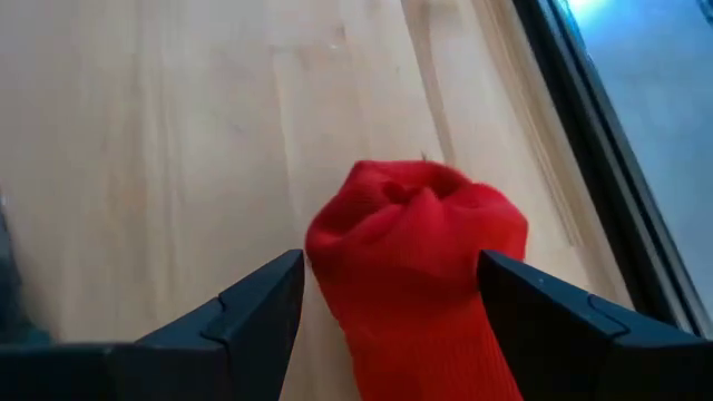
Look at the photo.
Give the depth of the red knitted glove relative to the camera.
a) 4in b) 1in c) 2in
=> a) 4in
